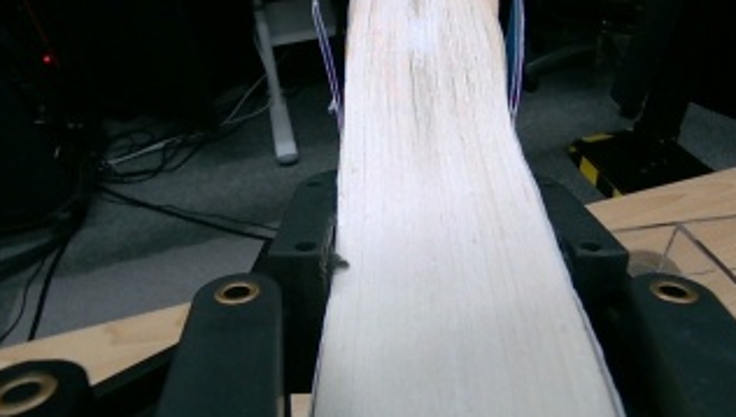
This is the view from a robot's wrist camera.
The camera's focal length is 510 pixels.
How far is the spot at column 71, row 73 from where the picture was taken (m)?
1.75 m, roughly.
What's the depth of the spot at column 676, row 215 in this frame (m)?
Depth: 0.42 m.
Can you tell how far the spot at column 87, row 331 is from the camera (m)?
It's about 0.38 m away.
